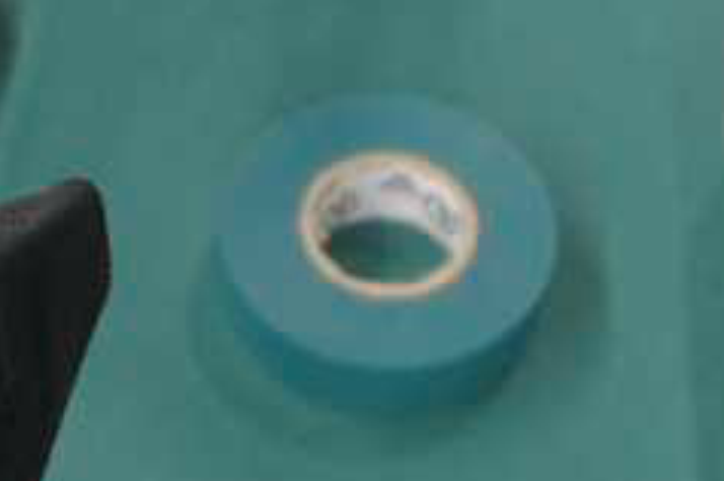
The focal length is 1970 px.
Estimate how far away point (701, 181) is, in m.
0.44
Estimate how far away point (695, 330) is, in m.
0.41
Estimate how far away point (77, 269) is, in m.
0.15
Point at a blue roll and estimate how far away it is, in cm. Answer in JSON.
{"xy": [433, 336], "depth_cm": 38.4}
